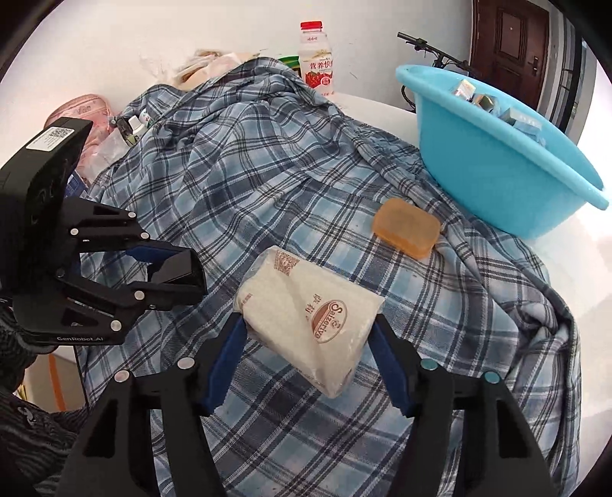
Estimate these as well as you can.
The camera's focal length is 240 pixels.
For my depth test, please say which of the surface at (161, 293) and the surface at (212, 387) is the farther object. The surface at (161, 293)
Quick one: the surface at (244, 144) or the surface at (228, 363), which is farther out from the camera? The surface at (244, 144)
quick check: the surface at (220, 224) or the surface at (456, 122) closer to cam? The surface at (456, 122)
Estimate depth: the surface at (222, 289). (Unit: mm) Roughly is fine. 203 mm
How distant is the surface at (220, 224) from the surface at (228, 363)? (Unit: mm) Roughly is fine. 193 mm
